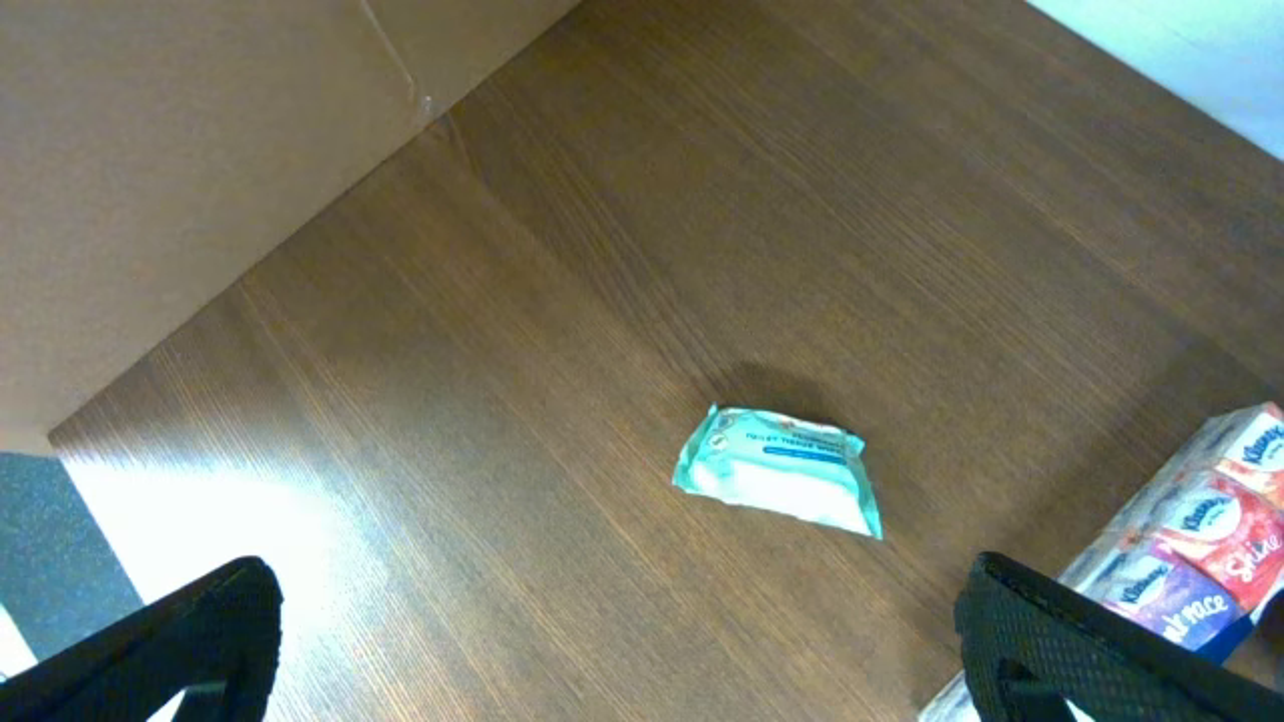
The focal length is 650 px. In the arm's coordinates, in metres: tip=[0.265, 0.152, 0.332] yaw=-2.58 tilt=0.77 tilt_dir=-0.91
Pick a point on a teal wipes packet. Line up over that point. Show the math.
Teal wipes packet: at (773, 462)
Where the gripper would land: (689, 577)
Offset right in the picture ≈ 0.052 m
Offset up in the picture ≈ 0.066 m
Picture right, in the arm's axes = (cos(yaw), sin(yaw)) = (cos(-2.58), sin(-2.58)) = (-0.846, -0.533)
Picture up, in the arm's axes = (-sin(yaw), cos(yaw)) = (0.533, -0.846)
Move = offset right × picture right + offset up × picture up = 0.052 × (-0.846, -0.533) + 0.066 × (0.533, -0.846) = (-0.009, -0.084) m
Goal = tip + move = (0.265, 0.152) + (-0.009, -0.084) = (0.256, 0.068) m
Length of the move = √((-0.009)² + (-0.084)²) = 0.084 m
Lined up to begin with (within 0.02 m)? 0.084 ≥ 0.02, so no
